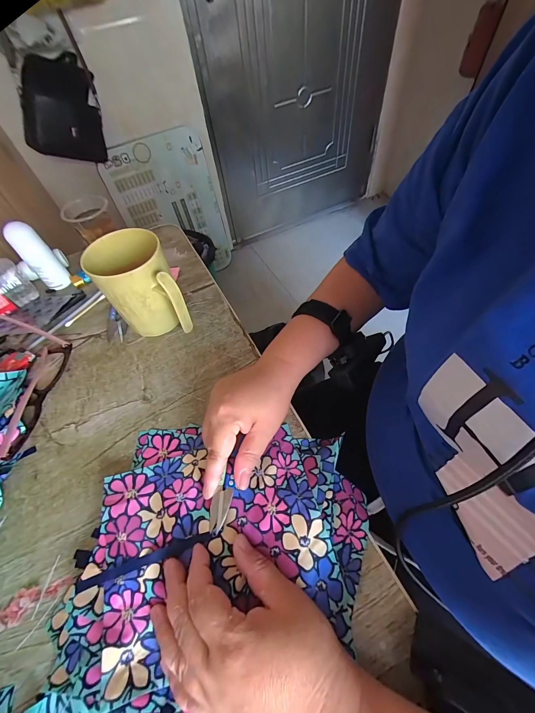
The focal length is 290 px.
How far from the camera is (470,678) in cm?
16.7

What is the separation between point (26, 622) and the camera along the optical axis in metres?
0.23

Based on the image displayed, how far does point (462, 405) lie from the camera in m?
0.17

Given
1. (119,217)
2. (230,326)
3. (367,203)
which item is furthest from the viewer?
(367,203)

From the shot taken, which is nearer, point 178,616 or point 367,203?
point 178,616

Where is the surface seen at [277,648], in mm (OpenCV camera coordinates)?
(6, 171, 170)

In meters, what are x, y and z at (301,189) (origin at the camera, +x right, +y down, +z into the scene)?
(0.185, -0.914, 1.586)

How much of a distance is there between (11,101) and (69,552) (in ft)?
3.60

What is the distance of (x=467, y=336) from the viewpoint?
0.561ft

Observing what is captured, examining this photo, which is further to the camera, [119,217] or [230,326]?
[119,217]

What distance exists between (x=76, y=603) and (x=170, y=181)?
1.28m

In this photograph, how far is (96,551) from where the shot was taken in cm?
23.9

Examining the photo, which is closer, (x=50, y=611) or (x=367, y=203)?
(x=50, y=611)

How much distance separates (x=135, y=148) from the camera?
1.03 metres

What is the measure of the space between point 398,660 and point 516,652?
0.09 m

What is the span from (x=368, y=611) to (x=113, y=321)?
417 millimetres

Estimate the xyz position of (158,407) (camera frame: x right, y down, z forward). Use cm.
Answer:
(-12.2, 5.7, 32.4)

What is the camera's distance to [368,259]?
11.89 inches

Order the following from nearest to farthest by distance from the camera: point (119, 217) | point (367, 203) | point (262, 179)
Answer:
point (119, 217), point (262, 179), point (367, 203)

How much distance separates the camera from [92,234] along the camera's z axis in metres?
0.44

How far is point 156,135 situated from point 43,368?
1.05 m

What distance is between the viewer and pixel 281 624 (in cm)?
18.1

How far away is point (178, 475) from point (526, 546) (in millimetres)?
267
